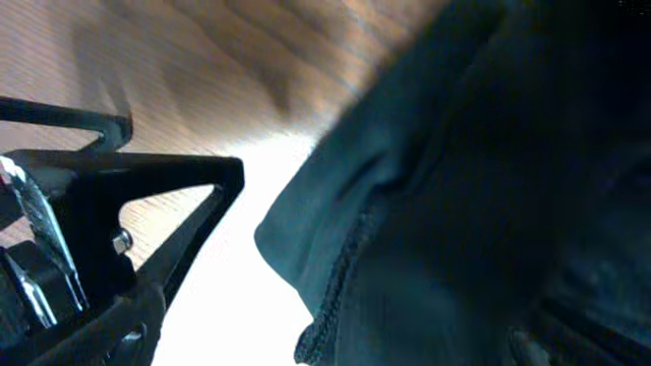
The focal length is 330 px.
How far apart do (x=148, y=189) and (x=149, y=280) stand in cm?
2.7

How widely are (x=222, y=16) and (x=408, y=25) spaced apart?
0.090 m

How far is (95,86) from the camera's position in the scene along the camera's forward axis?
0.187m

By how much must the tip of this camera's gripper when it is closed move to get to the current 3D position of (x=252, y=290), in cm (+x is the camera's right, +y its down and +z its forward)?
(-4.4, 3.4, 11.4)

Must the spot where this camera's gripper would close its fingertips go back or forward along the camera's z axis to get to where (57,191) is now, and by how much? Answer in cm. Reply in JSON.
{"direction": "back", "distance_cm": 2.2}

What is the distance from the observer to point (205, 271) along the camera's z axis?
211mm

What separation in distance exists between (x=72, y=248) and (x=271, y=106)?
0.113 m

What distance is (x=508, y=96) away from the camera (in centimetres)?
14.8

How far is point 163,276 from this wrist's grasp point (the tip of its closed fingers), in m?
0.057

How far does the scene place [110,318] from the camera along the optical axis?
7.2 cm

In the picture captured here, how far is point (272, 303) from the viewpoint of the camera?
0.685ft

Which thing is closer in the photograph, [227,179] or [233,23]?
[227,179]

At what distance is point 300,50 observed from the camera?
159 millimetres

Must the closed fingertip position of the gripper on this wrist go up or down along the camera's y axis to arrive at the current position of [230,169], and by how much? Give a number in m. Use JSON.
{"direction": "up", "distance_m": 0.040}

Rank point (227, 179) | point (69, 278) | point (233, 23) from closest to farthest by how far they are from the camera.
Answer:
point (69, 278) < point (227, 179) < point (233, 23)

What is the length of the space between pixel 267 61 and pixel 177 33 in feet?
0.164

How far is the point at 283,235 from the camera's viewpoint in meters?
0.188

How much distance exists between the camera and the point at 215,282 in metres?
0.213

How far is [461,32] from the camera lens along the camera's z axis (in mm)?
145

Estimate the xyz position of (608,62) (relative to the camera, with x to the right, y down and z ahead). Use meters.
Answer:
(0.119, -0.050, 0.136)

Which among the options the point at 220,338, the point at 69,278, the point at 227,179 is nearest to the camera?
the point at 69,278

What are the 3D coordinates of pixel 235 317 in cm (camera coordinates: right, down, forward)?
(-5.8, 9.0, 21.8)

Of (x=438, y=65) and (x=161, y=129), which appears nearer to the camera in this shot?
(x=438, y=65)

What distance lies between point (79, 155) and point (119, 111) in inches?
4.48

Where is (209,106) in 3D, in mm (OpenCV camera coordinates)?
(-61, -41, 177)

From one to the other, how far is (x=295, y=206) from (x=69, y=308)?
113mm

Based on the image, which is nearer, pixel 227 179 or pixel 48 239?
pixel 48 239
